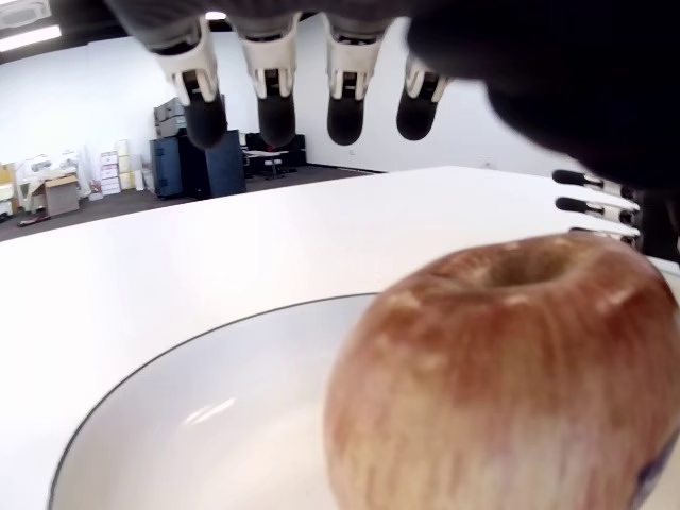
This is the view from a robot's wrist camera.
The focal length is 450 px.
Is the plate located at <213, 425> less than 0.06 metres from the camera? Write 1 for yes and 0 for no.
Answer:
0
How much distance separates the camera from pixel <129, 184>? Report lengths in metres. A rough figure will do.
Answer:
about 3.66 metres
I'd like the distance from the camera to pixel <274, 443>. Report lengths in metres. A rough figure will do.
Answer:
about 0.13 metres
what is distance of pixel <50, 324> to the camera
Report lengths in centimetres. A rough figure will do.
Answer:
about 24 centimetres
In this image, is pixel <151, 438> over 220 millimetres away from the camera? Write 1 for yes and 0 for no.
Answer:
0
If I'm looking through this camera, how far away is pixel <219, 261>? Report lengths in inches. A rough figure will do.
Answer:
about 14 inches
